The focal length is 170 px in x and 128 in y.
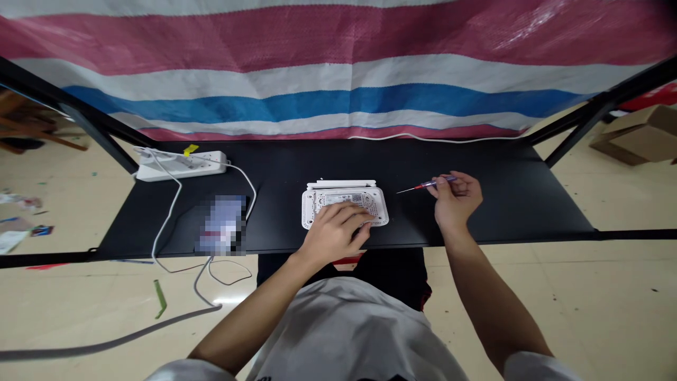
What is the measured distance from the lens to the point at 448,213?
0.33 meters

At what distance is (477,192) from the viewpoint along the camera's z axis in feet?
1.07

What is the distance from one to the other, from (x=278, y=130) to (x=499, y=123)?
574 millimetres

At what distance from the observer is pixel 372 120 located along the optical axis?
0.43 m

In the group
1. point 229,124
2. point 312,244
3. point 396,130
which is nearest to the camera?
point 312,244

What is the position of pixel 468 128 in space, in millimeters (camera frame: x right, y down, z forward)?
(356, -233, 475)

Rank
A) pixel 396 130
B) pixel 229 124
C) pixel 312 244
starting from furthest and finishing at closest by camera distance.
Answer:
pixel 396 130 → pixel 229 124 → pixel 312 244

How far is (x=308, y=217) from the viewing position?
350 millimetres

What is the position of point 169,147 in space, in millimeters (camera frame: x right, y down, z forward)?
(-496, -166, 484)

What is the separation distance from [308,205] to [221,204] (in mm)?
222

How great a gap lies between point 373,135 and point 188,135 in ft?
1.76

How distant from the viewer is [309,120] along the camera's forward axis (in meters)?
0.41

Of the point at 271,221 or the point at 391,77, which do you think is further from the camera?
the point at 271,221

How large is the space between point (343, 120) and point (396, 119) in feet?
0.45

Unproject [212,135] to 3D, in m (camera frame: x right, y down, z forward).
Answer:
(-0.363, -0.206, 0.473)

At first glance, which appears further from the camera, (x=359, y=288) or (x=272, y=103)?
(x=359, y=288)

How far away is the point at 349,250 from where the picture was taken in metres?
0.27

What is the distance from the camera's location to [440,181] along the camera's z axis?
1.149 feet

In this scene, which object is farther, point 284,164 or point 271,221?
point 284,164

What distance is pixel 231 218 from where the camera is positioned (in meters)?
0.41

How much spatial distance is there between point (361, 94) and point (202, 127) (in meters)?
0.39

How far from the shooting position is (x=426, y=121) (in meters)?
0.44

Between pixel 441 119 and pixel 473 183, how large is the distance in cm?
24.2
